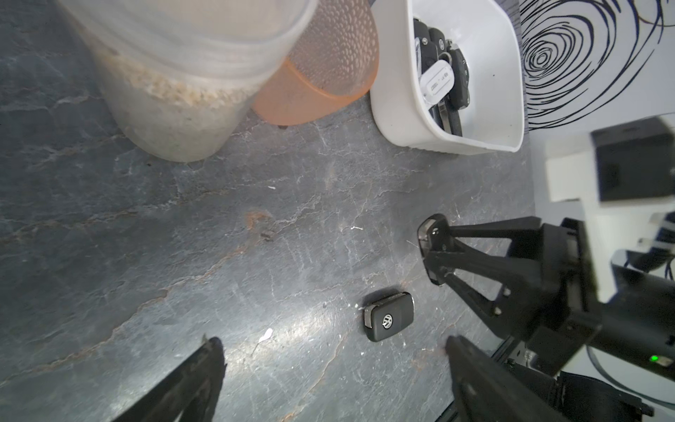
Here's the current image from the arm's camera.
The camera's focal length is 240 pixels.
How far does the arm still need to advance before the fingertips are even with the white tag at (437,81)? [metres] About 0.206 meters.
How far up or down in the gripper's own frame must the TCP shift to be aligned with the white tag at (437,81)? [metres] It's 0.092 meters up.
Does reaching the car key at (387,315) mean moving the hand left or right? Easy: right.
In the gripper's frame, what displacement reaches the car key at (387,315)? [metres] The gripper should go 0.052 meters right, 0.098 meters down and 0.100 meters forward.
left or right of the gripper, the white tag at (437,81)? Hmm, right.
